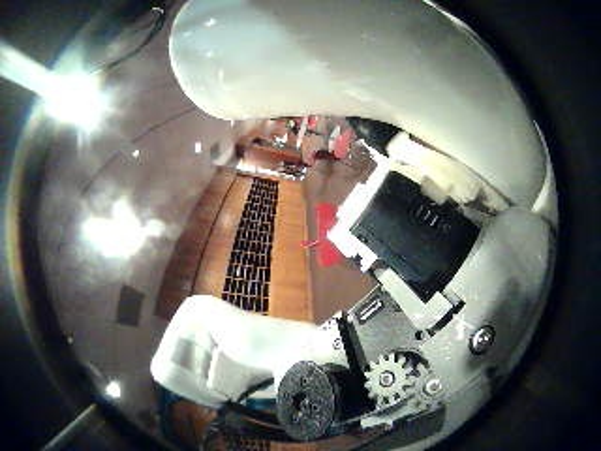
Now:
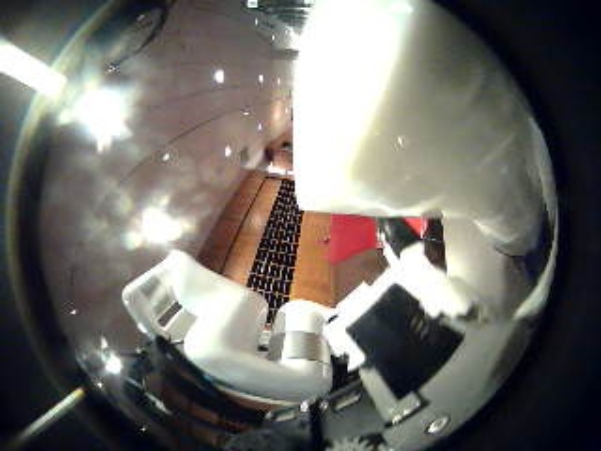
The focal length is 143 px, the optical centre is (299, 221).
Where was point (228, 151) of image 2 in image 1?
[198, 146]
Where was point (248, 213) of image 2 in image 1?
[219, 213]
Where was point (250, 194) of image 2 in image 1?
[221, 193]
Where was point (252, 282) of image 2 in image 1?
[229, 286]
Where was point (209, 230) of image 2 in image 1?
[179, 233]
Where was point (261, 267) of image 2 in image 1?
[237, 270]
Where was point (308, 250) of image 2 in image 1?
[284, 250]
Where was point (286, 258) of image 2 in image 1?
[261, 259]
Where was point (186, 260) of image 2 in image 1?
[227, 310]
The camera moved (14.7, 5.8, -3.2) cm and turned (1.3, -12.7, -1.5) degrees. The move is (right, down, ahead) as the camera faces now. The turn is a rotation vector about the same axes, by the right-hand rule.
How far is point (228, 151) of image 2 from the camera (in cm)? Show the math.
In image 1: (198, 146)
Lens distortion: too large to triangulate
Depth by eye ≈ 314.2 cm
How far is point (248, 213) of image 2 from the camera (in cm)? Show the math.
In image 1: (219, 213)
Lens distortion: small
Corrected for the turn = (219, 213) rotated by (-1.3, 12.7, 1.5) degrees = (257, 215)
Disparity in x = 257 − 248 = 9 px, too small to triangulate
Depth by eye ≈ 409.9 cm
